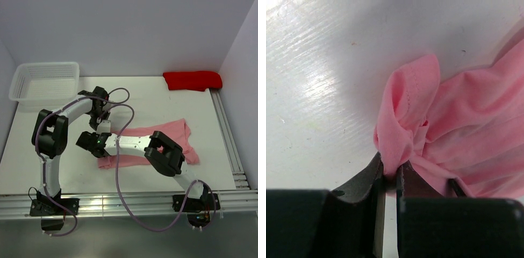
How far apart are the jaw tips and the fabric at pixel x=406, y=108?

3.9 centimeters.

